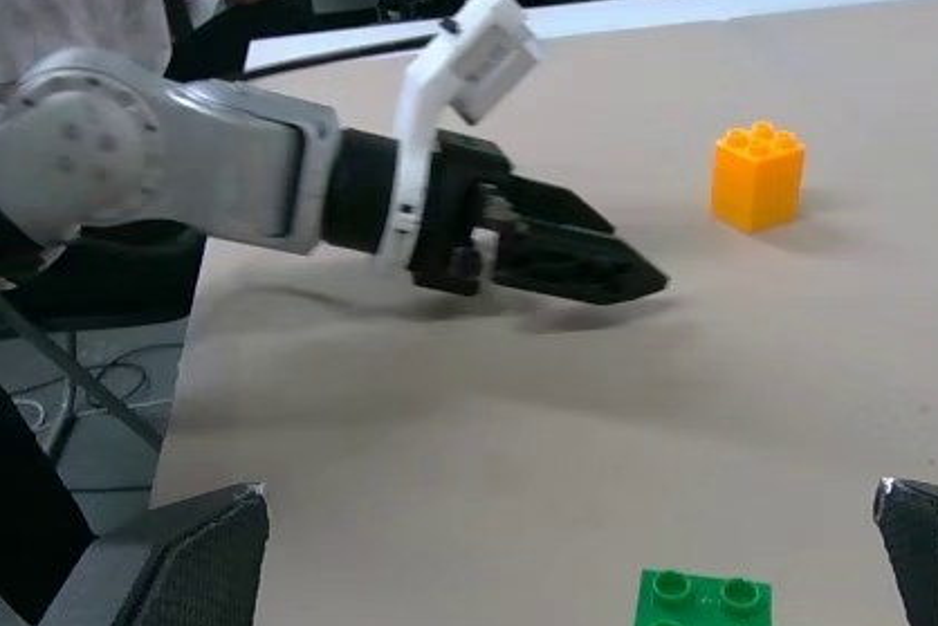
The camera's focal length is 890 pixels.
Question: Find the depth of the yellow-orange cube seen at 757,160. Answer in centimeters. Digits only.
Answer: 40.7

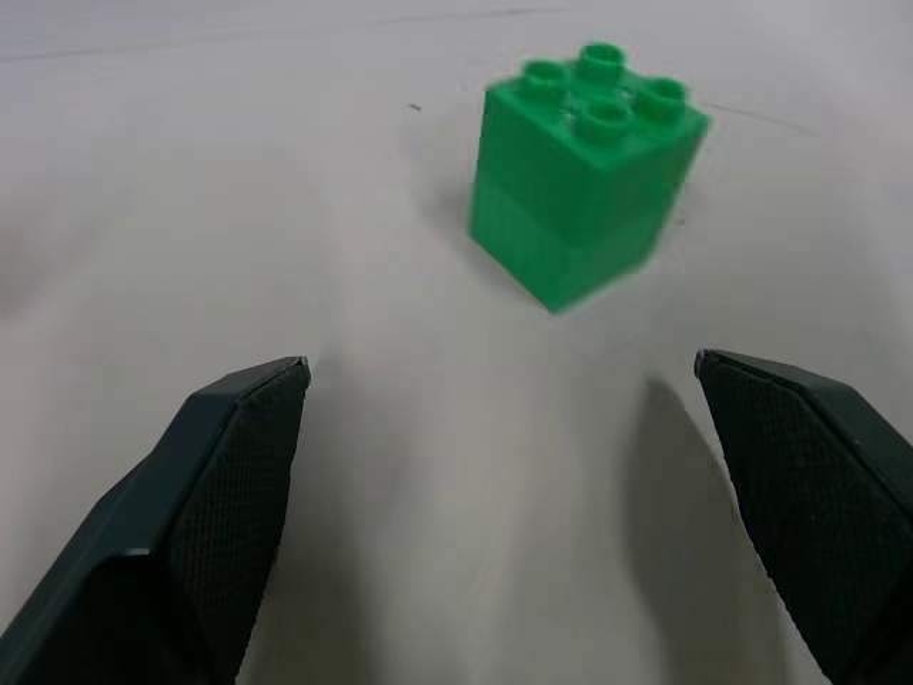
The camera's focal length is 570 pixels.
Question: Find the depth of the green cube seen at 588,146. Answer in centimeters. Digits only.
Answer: 9.7

